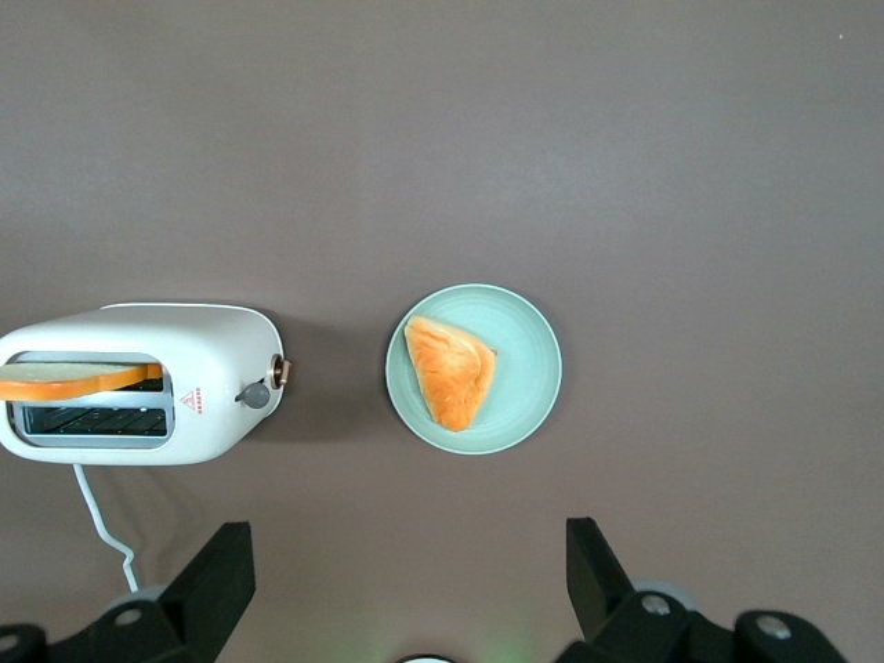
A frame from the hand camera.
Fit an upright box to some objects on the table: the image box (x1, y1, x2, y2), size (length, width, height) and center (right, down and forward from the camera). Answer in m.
1. light green plate: [385, 285, 562, 454], [0.195, 0.193, 0.016], [0.037, 0.044, 0.614] m

